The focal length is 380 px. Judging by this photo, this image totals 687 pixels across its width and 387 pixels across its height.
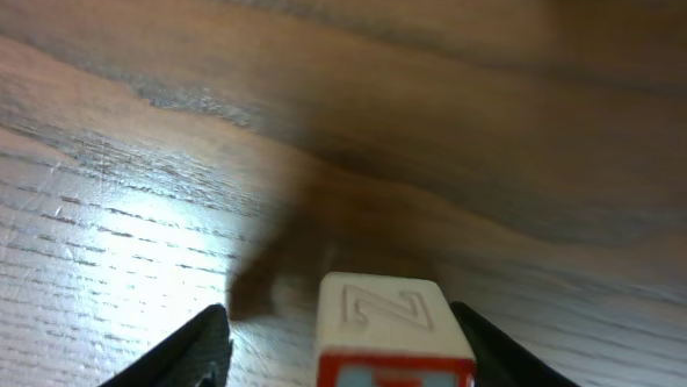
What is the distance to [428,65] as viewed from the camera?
8.6 centimetres

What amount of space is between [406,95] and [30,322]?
0.117 meters

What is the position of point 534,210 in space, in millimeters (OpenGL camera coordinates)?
(47, -4, -95)

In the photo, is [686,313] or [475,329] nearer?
[475,329]

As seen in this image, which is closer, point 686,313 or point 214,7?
point 214,7

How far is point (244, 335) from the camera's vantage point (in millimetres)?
102

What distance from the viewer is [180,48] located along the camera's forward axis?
0.275 ft

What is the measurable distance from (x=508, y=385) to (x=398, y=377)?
0.019m

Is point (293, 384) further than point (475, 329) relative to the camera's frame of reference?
Yes

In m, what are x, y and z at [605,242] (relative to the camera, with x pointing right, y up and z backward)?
(0.067, -0.012, -0.097)

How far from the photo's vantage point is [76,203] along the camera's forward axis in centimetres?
9.2

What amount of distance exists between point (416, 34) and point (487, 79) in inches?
0.77

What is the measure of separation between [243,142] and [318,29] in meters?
0.031

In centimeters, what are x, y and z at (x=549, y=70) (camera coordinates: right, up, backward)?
(4.7, 2.8, -8.7)

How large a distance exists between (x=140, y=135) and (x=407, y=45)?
66 mm

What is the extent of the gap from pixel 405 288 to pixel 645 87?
7.3 cm

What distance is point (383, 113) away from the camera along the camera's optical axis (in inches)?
3.48

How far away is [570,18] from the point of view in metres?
0.085

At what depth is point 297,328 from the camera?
0.333ft

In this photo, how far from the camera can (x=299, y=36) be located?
0.084 metres

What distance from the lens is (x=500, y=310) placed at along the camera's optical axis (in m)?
0.101
